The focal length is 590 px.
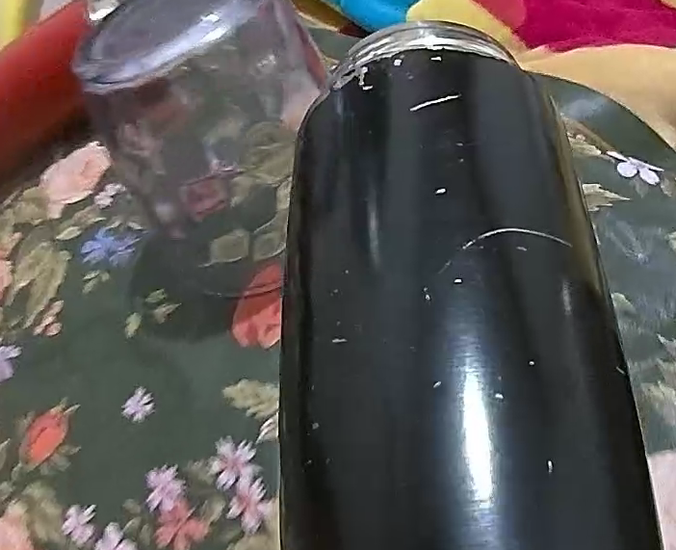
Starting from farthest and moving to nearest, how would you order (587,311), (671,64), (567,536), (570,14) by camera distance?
(570,14) → (671,64) → (587,311) → (567,536)

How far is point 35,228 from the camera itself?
0.246m

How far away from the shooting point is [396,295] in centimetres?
8.5

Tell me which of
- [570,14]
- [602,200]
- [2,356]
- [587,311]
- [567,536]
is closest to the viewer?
[567,536]

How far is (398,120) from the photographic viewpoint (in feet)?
0.340

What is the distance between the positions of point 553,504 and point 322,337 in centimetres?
4.2

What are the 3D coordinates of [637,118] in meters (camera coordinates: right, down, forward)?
(0.163, -0.098, 0.306)

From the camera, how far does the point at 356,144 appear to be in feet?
0.346

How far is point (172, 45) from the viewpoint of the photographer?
12.9 cm

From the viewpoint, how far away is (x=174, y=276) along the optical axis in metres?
0.197

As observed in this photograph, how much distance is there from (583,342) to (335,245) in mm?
41

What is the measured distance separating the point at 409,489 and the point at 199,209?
10.8cm

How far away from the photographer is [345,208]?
99mm

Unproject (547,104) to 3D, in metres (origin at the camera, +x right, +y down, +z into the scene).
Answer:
(0.041, -0.037, 0.116)

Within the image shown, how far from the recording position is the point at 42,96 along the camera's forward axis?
0.251 metres

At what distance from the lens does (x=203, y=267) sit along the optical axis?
17.6cm

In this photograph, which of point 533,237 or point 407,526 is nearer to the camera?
point 407,526

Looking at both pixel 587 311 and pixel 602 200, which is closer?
pixel 587 311

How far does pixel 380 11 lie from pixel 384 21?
0.042 feet

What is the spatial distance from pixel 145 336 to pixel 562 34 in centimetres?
31.9

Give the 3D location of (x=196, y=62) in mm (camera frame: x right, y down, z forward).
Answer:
(-34, -50, 129)

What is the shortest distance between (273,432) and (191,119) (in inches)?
3.25

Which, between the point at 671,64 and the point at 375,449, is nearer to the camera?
the point at 375,449
